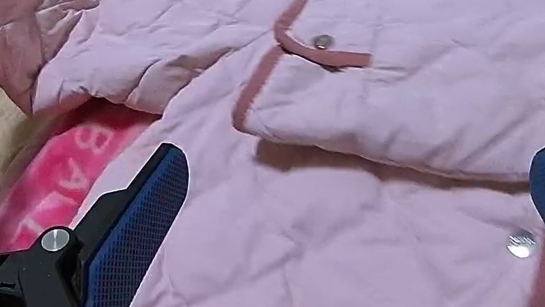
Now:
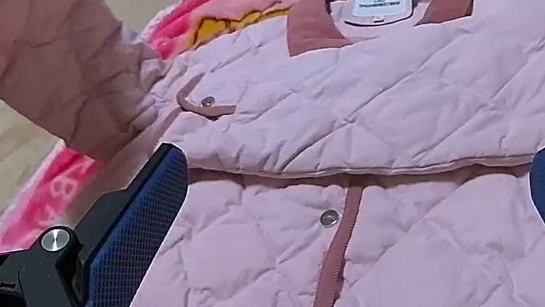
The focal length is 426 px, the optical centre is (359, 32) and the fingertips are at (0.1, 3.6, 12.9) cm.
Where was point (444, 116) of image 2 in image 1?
out of view
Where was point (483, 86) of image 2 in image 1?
out of view
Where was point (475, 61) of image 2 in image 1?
out of view
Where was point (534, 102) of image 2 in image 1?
out of view
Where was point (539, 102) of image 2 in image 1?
out of view
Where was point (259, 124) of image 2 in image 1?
[415, 90]
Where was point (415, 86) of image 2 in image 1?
out of view
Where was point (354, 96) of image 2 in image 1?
out of view
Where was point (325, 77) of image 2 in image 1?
[503, 31]
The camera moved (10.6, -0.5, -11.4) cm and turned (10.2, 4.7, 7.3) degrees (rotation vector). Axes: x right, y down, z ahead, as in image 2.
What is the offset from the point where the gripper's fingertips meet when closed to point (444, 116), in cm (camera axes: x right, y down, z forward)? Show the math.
Same point in image 1: out of view, so can't triangulate
Estimated depth ≈ 30.9 cm
Right of the camera ≈ 6.4 cm
Down from the camera ≈ 6.2 cm
From the fingertips = (right, down, depth) - fingertips = (6.4, 6.2, 30.9) - (0.1, 3.6, 12.9) = (6.3, 2.6, 18.0) cm
Between the fingers? no
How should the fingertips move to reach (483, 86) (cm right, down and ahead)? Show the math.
Same point in image 1: out of view, so can't triangulate
Estimated depth ≈ 33.1 cm
Right of the camera ≈ 10.0 cm
Down from the camera ≈ 4.4 cm
From the fingertips = (right, down, depth) - fingertips = (10.0, 4.4, 33.1) - (0.1, 3.6, 12.9) = (9.9, 0.8, 20.2) cm
Between the fingers? no
